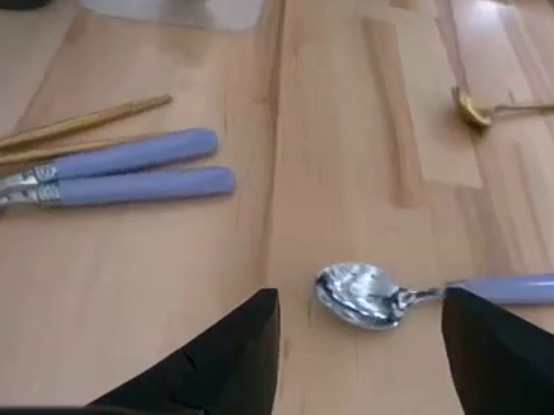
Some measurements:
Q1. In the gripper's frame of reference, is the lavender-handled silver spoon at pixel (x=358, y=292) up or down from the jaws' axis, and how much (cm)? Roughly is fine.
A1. The gripper should go 6 cm down.

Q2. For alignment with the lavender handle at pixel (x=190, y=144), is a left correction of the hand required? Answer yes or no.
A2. Yes.

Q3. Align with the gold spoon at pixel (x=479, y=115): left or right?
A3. My answer: right.

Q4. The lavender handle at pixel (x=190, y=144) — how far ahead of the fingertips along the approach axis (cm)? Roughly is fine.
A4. 17 cm or so.

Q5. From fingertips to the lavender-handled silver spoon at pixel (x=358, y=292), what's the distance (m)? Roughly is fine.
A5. The gap is 0.12 m.

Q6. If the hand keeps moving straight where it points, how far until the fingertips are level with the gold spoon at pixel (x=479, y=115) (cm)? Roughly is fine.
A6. That'd be 25 cm.

